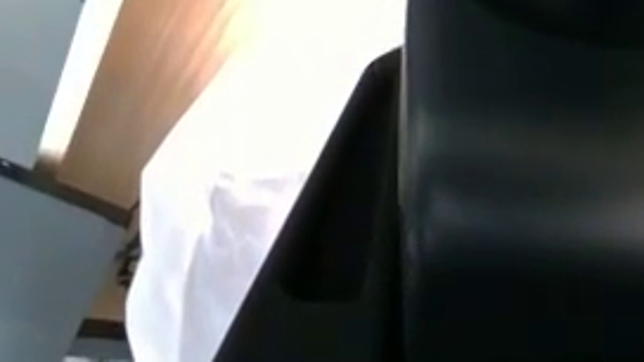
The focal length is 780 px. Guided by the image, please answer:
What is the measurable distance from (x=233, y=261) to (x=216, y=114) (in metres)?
0.090

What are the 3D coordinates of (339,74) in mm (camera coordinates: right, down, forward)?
(10, -56, 421)

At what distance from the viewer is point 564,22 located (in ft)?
0.201

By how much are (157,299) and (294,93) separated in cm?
13.2

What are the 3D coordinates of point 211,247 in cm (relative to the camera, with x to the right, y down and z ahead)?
(-6.0, 3.7, 47.8)

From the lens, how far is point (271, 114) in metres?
0.456

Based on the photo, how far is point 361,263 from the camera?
0.284ft

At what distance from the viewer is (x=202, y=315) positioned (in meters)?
0.464

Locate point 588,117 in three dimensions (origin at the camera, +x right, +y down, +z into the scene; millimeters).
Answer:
(20, -5, 58)

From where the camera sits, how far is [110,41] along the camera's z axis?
54.9cm

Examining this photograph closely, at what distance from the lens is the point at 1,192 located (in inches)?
25.89

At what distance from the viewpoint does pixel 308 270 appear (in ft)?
0.284

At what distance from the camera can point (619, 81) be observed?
60 mm

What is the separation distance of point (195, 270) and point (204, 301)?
0.059ft

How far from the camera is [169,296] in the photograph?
0.460 meters

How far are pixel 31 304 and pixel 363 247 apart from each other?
0.720 m
